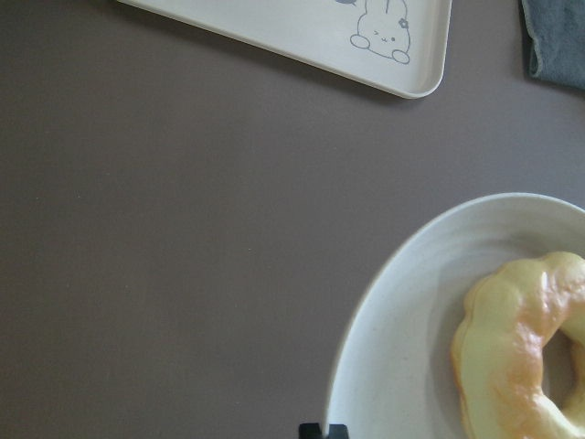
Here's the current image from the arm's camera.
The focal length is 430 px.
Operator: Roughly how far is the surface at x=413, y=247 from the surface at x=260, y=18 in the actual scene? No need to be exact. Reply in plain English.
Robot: Measured point to point, the surface at x=413, y=247 and the surface at x=260, y=18 are 26 centimetres apart.
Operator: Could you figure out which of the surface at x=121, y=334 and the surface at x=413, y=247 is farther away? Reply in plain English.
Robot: Between the surface at x=413, y=247 and the surface at x=121, y=334, the one that lies farther from the camera is the surface at x=121, y=334.
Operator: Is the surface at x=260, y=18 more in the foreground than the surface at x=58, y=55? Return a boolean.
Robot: false
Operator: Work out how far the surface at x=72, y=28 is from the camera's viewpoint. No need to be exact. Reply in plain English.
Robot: The surface at x=72, y=28 is at a depth of 30 centimetres.
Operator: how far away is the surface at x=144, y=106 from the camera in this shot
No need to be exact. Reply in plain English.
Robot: From where the picture was taken, the surface at x=144, y=106 is about 31 centimetres away.
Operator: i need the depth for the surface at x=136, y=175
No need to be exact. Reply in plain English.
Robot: The surface at x=136, y=175 is at a depth of 31 centimetres.
